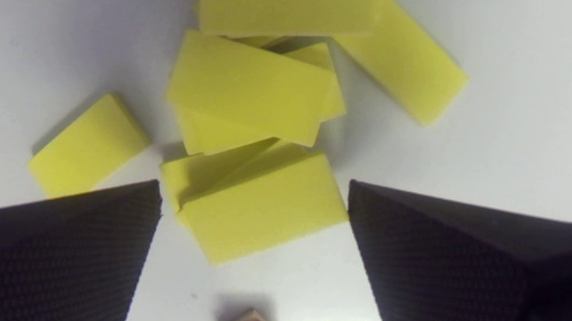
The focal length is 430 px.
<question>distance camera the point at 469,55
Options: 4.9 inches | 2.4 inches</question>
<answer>4.9 inches</answer>
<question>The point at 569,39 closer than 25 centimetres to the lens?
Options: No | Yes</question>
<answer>Yes</answer>
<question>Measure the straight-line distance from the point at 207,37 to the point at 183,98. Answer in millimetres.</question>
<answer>17 millimetres</answer>
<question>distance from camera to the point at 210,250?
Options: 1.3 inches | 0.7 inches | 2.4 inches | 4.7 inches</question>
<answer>4.7 inches</answer>
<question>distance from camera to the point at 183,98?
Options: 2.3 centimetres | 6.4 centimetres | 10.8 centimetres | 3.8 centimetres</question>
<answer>10.8 centimetres</answer>
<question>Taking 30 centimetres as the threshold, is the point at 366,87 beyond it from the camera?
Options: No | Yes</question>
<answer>No</answer>
